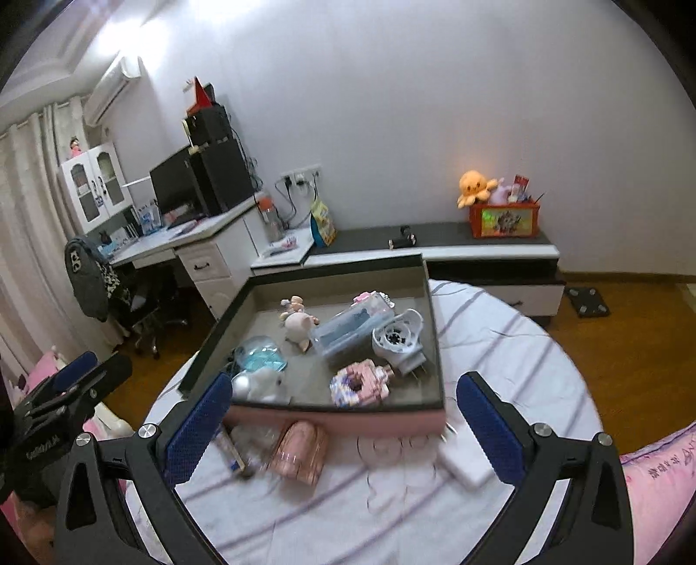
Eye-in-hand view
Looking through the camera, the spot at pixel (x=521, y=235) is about 1.008 meters away.
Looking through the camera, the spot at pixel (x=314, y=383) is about 0.293 meters away.
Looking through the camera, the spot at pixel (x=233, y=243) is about 1.212 meters away.
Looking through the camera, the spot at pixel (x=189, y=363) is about 0.378 meters away.
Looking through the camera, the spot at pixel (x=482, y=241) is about 1.053 meters away.
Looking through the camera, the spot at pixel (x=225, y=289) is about 1.266 meters away.
